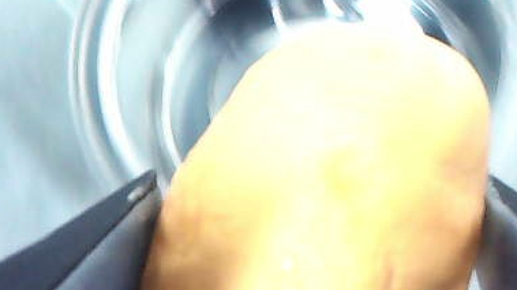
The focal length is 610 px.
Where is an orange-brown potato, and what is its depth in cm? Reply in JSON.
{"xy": [325, 204], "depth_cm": 9.0}
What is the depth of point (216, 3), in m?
0.350
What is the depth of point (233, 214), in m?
0.095
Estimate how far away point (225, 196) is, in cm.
9.8
